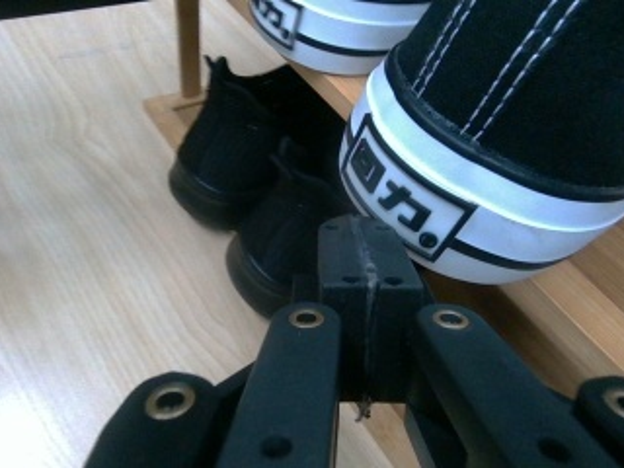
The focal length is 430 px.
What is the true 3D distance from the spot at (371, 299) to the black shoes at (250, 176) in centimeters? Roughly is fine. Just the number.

24

